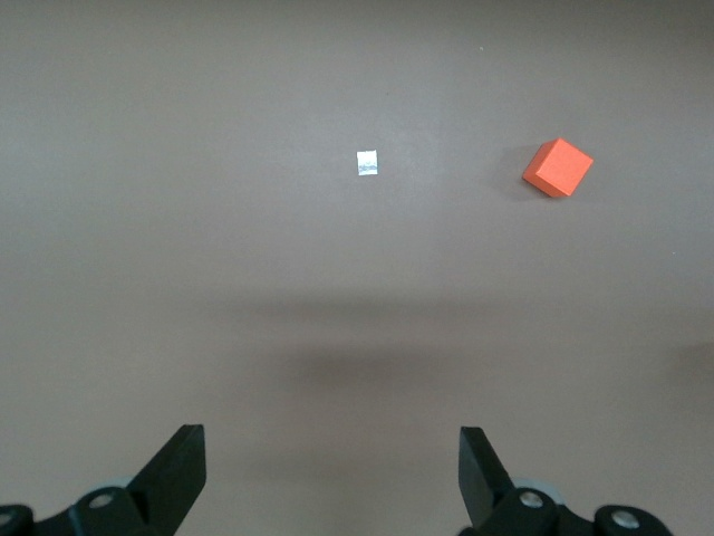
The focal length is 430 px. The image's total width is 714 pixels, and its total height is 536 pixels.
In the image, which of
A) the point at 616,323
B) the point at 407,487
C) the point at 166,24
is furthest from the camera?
the point at 407,487

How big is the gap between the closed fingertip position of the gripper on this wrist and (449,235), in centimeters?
42.8

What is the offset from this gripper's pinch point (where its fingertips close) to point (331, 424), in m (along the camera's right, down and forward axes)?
(-0.029, 0.148, 0.435)

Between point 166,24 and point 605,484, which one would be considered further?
point 605,484

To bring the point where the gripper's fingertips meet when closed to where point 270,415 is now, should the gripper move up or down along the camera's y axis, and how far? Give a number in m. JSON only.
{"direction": "down", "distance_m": 0.136}

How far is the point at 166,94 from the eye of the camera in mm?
541

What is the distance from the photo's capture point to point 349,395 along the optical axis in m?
0.59

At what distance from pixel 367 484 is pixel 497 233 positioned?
1.280 feet

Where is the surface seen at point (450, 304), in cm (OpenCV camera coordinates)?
(11.8, 4.1, 57.1)

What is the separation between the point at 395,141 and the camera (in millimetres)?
543

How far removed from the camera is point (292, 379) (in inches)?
23.26

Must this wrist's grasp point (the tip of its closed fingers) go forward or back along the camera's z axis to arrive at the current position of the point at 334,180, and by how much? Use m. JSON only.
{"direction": "forward", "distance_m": 0.388}

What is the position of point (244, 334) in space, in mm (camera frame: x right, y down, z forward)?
(-156, 83, 584)

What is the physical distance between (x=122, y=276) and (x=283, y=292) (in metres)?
0.22

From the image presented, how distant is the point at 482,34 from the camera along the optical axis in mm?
523

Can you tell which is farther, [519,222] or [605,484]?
[605,484]

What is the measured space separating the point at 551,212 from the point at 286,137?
351mm

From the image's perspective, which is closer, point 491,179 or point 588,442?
point 491,179

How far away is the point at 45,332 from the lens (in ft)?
1.94

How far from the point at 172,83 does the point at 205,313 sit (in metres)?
0.30

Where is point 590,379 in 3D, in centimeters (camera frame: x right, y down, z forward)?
(31.2, 14.4, 58.1)

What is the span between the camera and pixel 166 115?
0.55m

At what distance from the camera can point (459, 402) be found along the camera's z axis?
59.0 centimetres

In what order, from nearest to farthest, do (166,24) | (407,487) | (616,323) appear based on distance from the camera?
(166,24) → (616,323) → (407,487)

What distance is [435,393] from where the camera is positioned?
1.933 ft

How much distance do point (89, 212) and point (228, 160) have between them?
0.652 ft

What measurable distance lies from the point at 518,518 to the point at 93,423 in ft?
2.22
